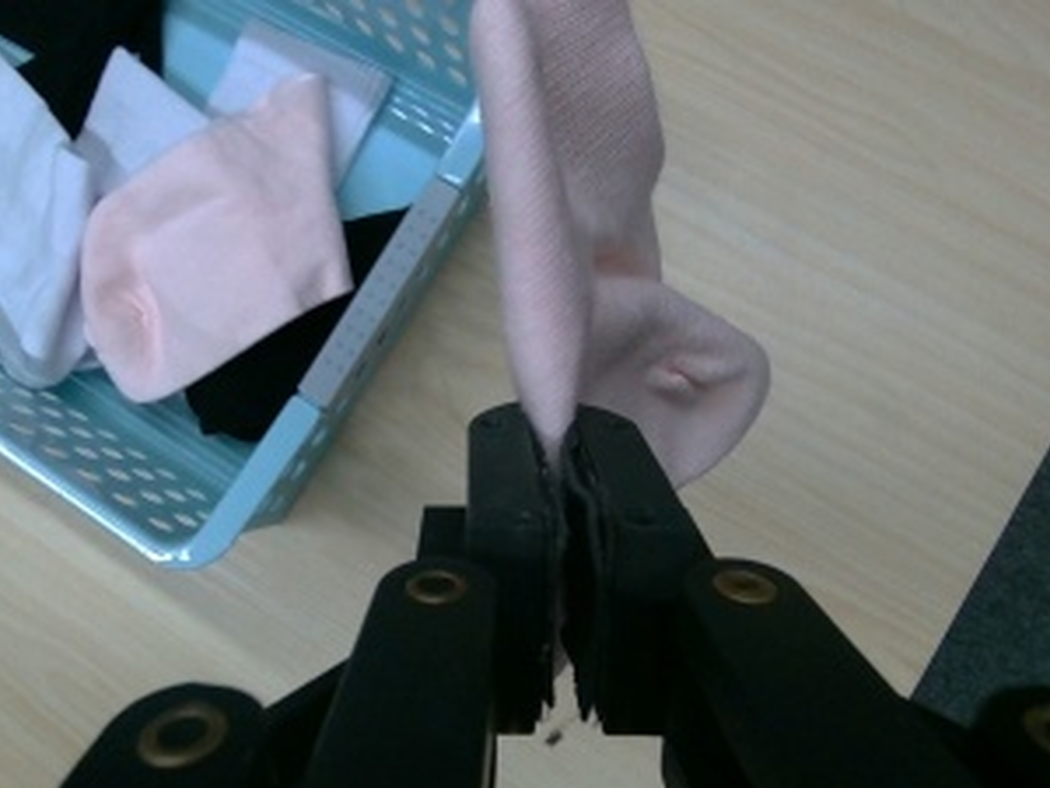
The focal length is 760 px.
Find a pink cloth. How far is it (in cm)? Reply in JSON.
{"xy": [215, 243], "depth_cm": 28.8}
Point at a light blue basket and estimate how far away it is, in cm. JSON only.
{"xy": [176, 488], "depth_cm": 28.7}
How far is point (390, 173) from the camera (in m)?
0.320
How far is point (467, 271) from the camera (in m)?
0.313
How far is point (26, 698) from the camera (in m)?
0.316
